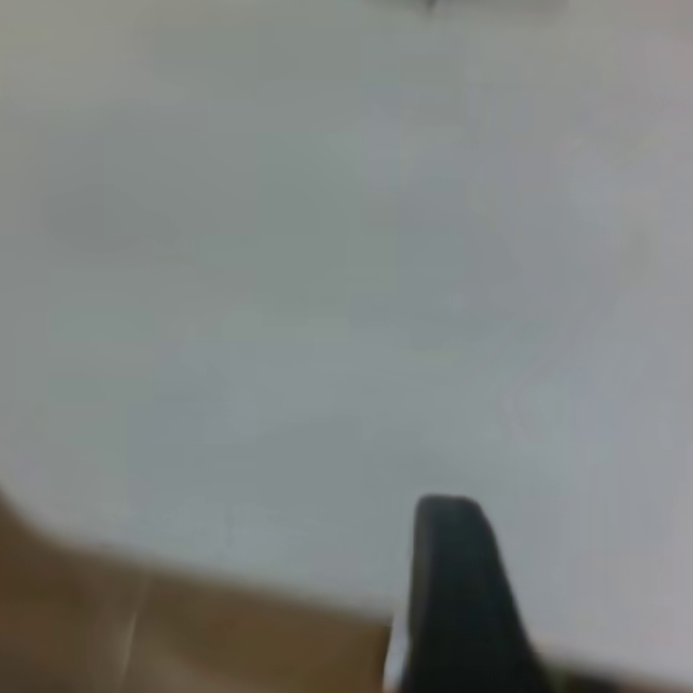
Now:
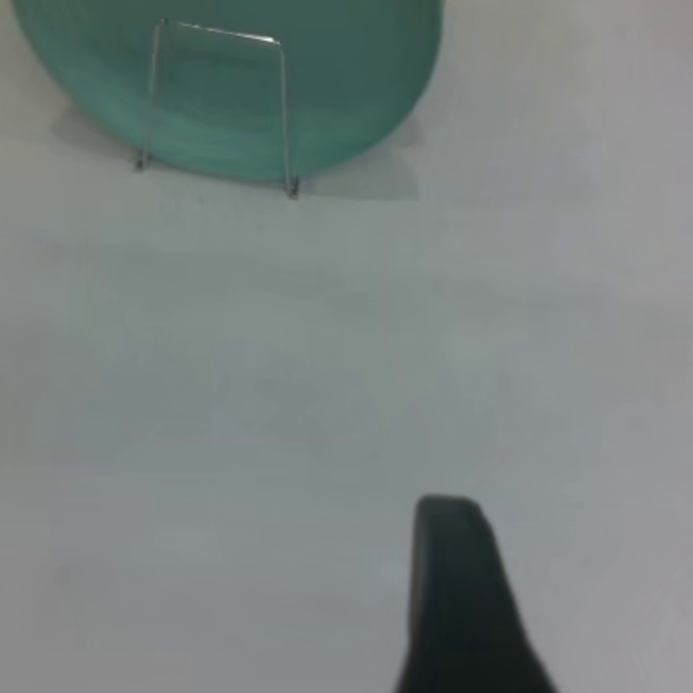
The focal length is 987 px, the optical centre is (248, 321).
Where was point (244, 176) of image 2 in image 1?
out of view
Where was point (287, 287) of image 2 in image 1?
[411, 107]
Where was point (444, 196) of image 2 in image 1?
[595, 15]
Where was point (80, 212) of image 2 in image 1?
[198, 8]
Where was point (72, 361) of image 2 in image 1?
[183, 170]
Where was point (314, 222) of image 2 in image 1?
[448, 36]
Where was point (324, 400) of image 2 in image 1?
[439, 232]
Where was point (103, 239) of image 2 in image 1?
[221, 40]
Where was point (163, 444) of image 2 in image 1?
[270, 264]
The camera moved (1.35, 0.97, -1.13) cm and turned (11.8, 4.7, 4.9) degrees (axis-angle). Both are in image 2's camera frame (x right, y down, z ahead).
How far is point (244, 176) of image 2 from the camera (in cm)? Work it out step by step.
Same point in image 1: out of view, so can't triangulate
Estimated depth ≈ 53.6 cm
